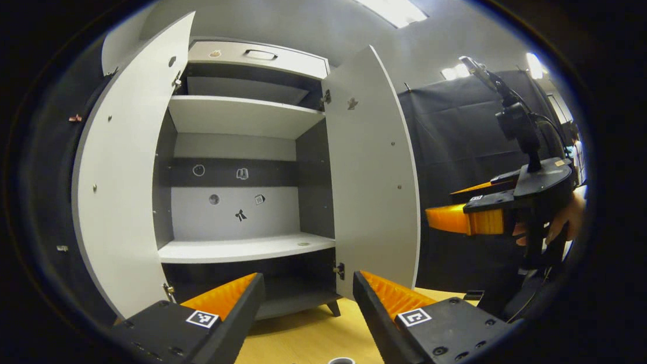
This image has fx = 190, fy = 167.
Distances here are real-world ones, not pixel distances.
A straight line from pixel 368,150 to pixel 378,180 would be 8.2 centimeters long.
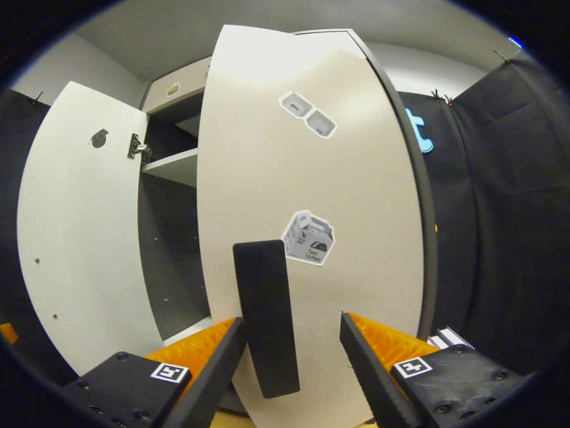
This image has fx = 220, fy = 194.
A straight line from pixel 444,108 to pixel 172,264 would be 132.2 centimeters long.
